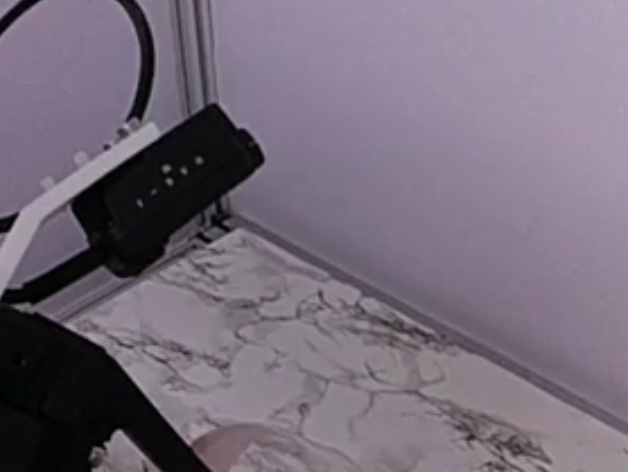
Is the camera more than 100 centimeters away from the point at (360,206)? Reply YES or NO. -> NO.
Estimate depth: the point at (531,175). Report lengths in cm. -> 59.1 centimeters.
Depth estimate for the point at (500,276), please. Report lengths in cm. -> 65.7 centimeters.
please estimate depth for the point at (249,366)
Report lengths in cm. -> 67.2 centimeters.
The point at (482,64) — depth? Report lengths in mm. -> 585 millimeters.
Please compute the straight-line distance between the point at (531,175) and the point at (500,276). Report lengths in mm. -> 106 millimeters.
